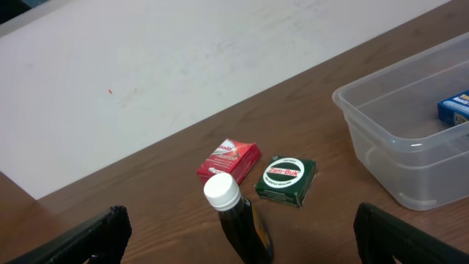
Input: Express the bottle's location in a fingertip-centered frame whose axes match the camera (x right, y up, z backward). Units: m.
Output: [0.011, -0.062, -0.128]
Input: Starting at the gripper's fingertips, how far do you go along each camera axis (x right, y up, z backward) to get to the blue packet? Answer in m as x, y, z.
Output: [0.260, 0.064, -0.185]
